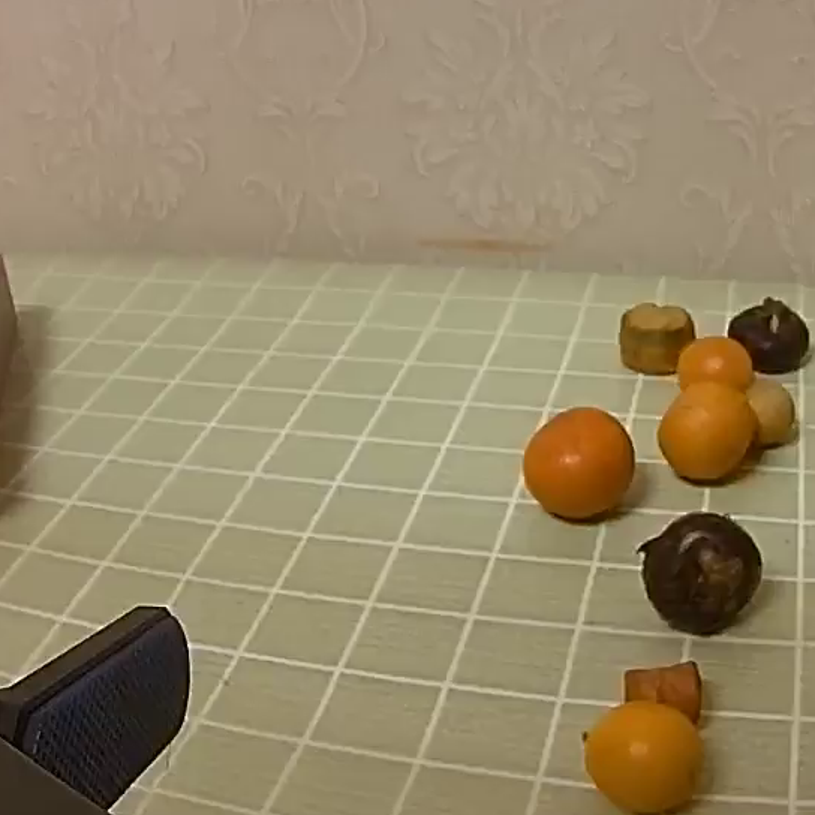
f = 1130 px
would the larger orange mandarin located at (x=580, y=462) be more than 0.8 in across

yes

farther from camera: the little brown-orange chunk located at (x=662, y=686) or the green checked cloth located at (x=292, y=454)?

the green checked cloth

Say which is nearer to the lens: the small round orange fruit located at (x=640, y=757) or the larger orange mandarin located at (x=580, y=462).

the small round orange fruit

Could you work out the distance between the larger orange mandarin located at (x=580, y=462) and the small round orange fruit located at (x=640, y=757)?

5.5 in

